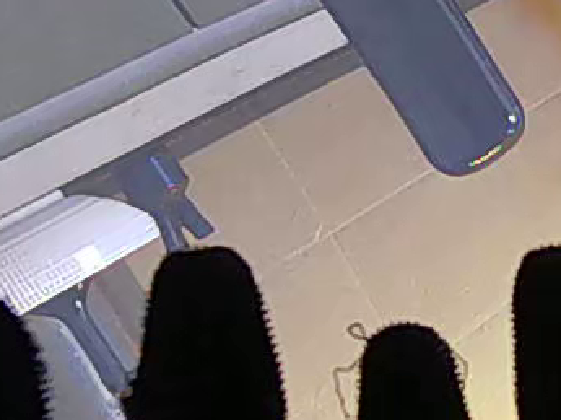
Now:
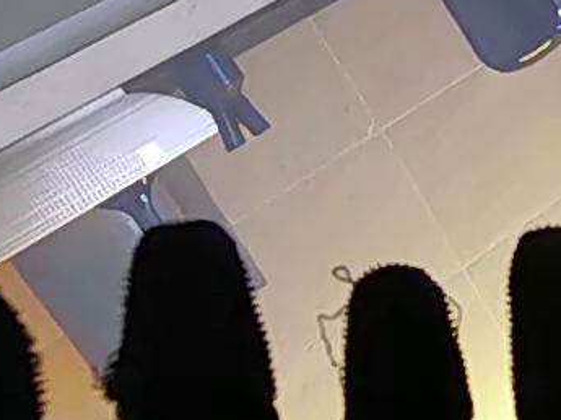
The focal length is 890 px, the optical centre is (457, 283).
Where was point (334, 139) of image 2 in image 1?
[280, 243]
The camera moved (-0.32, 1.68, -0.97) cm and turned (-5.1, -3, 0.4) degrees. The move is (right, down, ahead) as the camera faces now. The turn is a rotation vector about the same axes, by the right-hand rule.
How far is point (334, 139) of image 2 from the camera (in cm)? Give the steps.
In image 1: (280, 243)
Lens distortion: small
Corrected for the turn = (280, 243) rotated by (5.1, 3, -0.4) degrees = (326, 165)
Shift in y = 165 − 139 = 26 px
Pixels from centre = 165 − 283 = -118 px
Depth = (focal length × move down − pixels from centre × move ahead) / shift = (890 × 1.68 − (-118) × (-0.97)) / 26 = (1495.2 − 114.46) / 26 = 1380.74 / 26 = 53.1 cm
